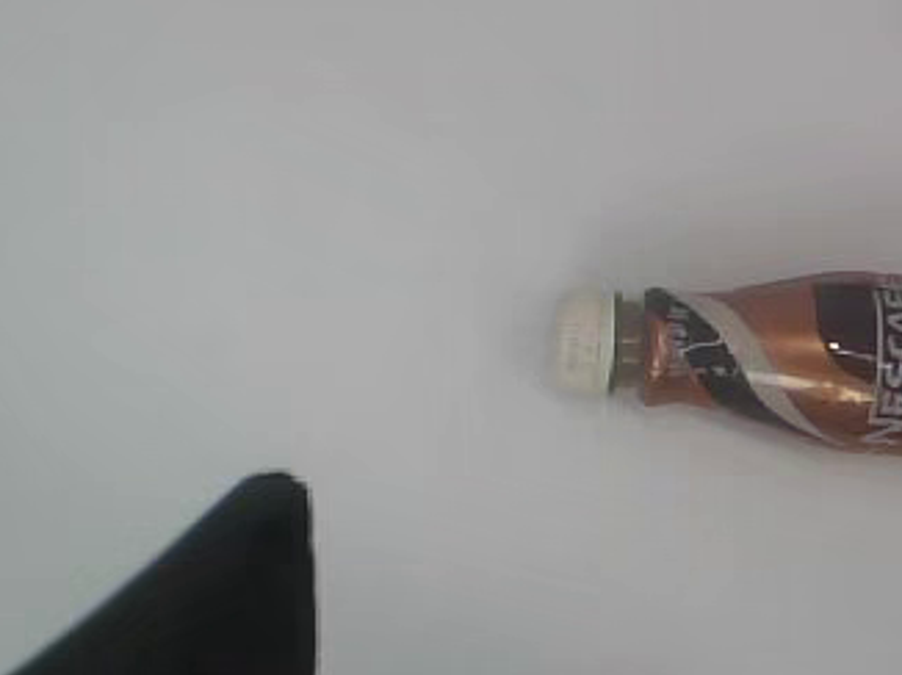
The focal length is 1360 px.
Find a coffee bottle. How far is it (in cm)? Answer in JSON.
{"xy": [836, 369], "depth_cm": 41.1}
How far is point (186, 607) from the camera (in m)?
0.092
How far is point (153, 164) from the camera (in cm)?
44.9
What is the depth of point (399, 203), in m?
0.456
